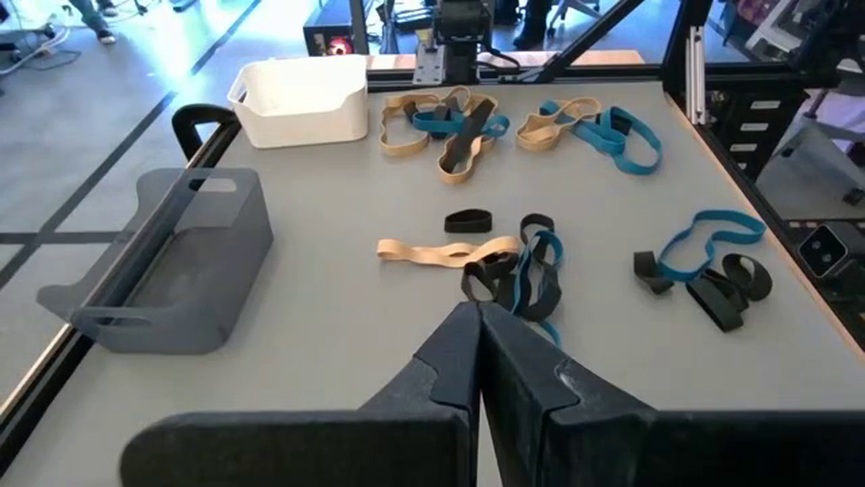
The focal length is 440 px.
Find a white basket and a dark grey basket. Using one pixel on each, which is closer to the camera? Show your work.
White basket: at (326, 110), depth ≈ 62.1 cm
Dark grey basket: at (179, 310), depth ≈ 36.0 cm
Depths: 36.0 < 62.1
Closer to the camera: dark grey basket
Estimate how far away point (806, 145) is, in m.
1.657
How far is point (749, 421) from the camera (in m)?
0.035
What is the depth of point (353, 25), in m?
1.824
